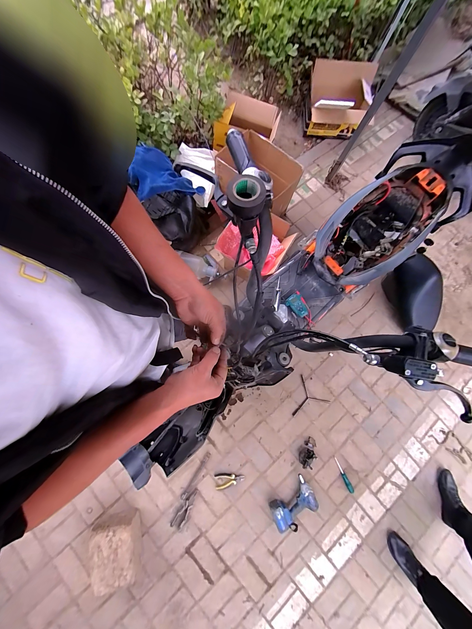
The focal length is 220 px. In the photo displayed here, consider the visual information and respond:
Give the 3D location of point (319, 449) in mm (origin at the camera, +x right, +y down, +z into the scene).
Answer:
(480, 777, 1283)

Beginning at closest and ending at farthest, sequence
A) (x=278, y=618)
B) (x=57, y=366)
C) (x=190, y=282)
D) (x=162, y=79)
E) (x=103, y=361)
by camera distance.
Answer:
(x=57, y=366)
(x=103, y=361)
(x=190, y=282)
(x=278, y=618)
(x=162, y=79)

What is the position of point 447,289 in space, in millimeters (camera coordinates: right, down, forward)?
(1462, -174, 1542)

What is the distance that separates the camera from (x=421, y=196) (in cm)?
84.1

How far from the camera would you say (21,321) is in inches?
6.24

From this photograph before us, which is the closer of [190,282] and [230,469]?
[190,282]

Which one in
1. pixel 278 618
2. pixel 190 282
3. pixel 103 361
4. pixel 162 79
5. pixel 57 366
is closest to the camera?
pixel 57 366

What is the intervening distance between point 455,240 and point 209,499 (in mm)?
2361

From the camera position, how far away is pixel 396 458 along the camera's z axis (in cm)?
127.7

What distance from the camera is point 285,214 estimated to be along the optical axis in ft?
5.41

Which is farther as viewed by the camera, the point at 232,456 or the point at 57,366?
the point at 232,456

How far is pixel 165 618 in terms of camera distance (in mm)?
1177

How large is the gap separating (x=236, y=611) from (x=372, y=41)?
3.71m

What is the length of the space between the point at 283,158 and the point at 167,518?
216.1 cm

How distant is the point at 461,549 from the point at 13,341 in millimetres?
2087

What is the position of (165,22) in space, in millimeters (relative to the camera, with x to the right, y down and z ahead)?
(-419, -1728, 1323)

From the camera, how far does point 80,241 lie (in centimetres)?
18.8

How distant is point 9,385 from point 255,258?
1.183 ft

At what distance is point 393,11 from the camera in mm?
1482

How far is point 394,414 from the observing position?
1.33 meters

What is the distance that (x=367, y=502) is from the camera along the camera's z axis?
4.085 feet

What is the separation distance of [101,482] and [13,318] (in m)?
1.54
